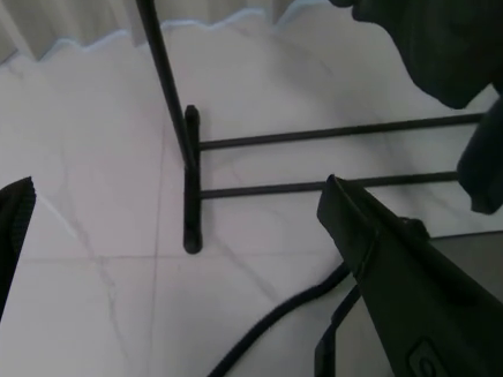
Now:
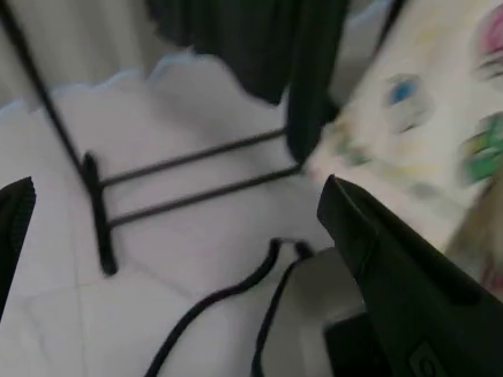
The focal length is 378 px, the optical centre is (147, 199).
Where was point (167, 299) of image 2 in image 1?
[250, 296]
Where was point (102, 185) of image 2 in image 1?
[200, 147]
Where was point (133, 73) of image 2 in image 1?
[259, 13]
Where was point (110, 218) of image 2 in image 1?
[202, 188]
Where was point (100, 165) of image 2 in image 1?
[202, 123]
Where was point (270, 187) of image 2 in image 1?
[404, 192]
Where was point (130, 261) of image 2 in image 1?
[217, 241]
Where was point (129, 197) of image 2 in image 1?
[229, 168]
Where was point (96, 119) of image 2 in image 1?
[207, 65]
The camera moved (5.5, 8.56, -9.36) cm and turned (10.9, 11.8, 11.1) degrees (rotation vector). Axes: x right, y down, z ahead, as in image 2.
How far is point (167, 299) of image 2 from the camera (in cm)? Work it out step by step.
Same point in image 1: (250, 296)
Lens distortion: small
Corrected for the turn = (250, 296) rotated by (-10.9, -11.8, -11.1) degrees = (198, 356)
Parallax in y = 356 − 299 = 57 px
Pixels from centre = 356 − 199 = 157 px
Depth = (focal length × move down − pixels from centre × move ahead) / parallax = (378 × 8.56 − 157 × (-9.36)) / 57 = (3235.68 − (-1469.52)) / 57 = 4705.2 / 57 = 82.5 cm
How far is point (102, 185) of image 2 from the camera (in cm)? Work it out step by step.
Same point in image 1: (200, 147)
Lens distortion: small
Corrected for the turn = (200, 147) rotated by (-10.9, -11.8, -11.1) degrees = (118, 218)
Parallax in y = 218 − 185 = 33 px
Pixels from centre = 218 − 199 = 19 px
Depth = (focal length × move down − pixels from centre × move ahead) / parallax = (378 × 8.56 − 19 × (-9.36)) / 33 = (3235.68 − (-177.84)) / 33 = 3413.52 / 33 = 103.4 cm
